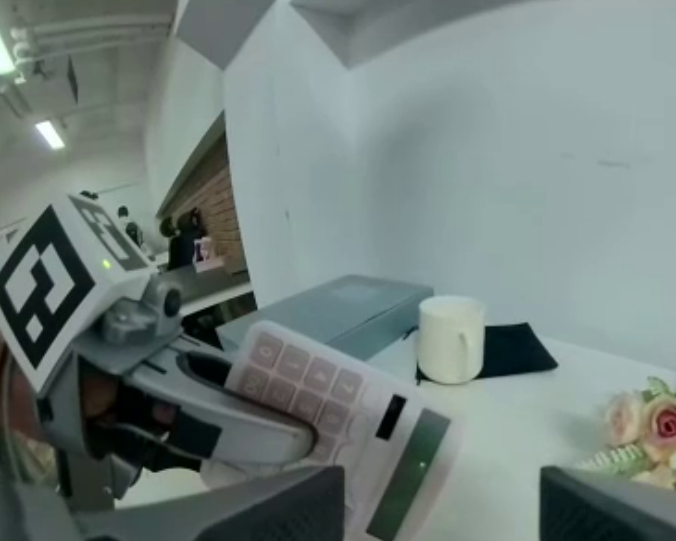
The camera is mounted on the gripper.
**Tell me if the surface at (586, 362) is farther away than the surface at (467, 204). (yes/no)**
No

**Depth order question: does the surface at (436, 417) come after the surface at (254, 215) going away from the camera? (yes/no)**
No

**Tell me: the surface at (521, 182) or the surface at (187, 391), which is nearer the camera?**
surface at (187, 391)

**Depth to the surface at (578, 460), please. Answer in inches.**
6

**How far apart, point to point, are the surface at (578, 460) and the surface at (254, 215)? Answer in inches.**
35

